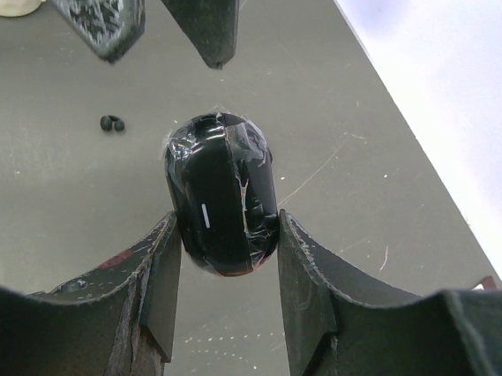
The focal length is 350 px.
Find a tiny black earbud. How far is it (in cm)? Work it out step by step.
Location: (108, 122)
Edges: (101, 123), (123, 123)
Span in the image = 123 - 101 = 22 px
Real span: about 2.6 cm
Depth = focal length * real span / span in the image = 350 * 2.6 / 22 = 41.4 cm
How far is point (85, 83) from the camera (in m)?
0.423
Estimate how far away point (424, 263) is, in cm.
49.9
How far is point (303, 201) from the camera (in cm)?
46.7
